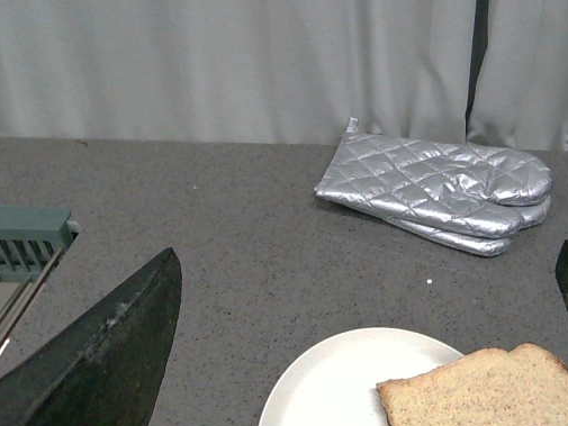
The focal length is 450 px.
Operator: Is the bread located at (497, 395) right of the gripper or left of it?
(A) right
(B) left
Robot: (A) right
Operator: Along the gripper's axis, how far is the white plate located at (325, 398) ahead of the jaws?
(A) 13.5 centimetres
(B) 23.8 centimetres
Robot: (A) 13.5 centimetres
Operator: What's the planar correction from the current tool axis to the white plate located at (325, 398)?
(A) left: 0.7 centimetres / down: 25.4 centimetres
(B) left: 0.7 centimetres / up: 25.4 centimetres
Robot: (A) left: 0.7 centimetres / down: 25.4 centimetres
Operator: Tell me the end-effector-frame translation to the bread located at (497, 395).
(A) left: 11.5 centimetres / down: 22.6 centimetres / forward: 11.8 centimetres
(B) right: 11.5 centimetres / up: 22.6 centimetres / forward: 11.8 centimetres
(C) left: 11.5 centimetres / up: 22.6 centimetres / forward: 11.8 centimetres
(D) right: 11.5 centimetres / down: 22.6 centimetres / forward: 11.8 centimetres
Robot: (D) right: 11.5 centimetres / down: 22.6 centimetres / forward: 11.8 centimetres
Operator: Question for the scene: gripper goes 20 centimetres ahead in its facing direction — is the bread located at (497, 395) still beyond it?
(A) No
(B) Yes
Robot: (A) No
